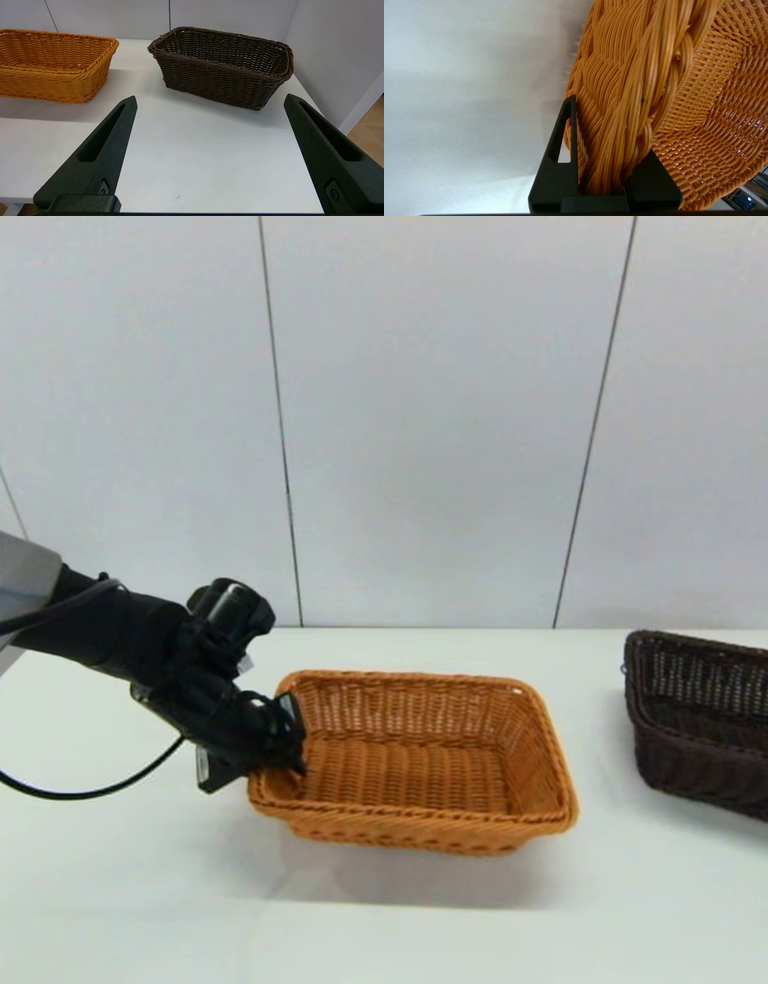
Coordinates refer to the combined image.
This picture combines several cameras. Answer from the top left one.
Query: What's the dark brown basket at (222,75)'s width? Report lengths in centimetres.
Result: 26.2
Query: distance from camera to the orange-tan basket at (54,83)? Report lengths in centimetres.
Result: 36.6
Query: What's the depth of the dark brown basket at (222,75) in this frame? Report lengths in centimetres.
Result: 36.3
